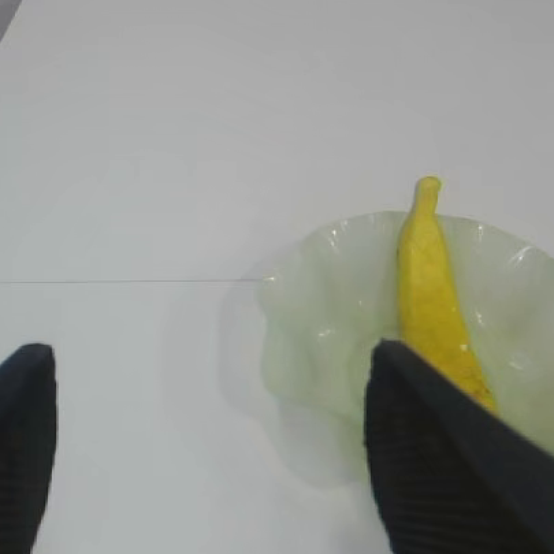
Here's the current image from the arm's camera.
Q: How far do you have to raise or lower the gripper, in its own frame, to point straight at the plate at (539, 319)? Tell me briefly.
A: Move 15.2cm down.
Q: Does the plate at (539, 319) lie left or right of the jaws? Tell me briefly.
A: Confirmed: right.
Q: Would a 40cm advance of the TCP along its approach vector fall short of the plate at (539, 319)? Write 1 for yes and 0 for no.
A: 0
